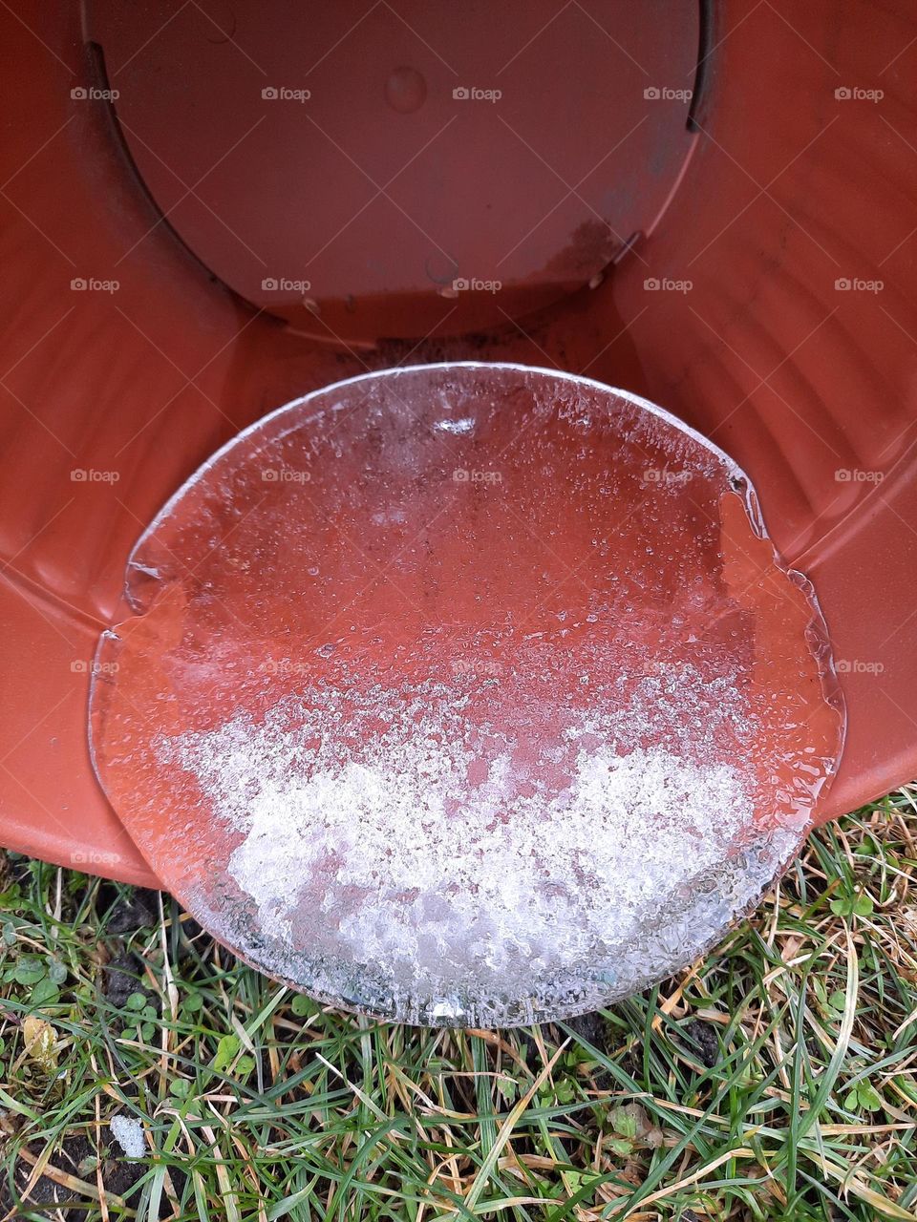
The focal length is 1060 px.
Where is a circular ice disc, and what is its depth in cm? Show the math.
Location: (465, 694)
Opposite edges: (98, 688), (838, 712)
Span in the image = √((838 − 98)² + (712 − 688)²) = 740 px
Actual span ≈ 24.5 cm
Depth = focal length × actual span ÷ span in the image = 1060 × 24.5 ÷ 740 = 35.1 cm
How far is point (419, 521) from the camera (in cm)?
38.7
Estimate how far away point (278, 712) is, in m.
0.350
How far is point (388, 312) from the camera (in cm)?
42.4
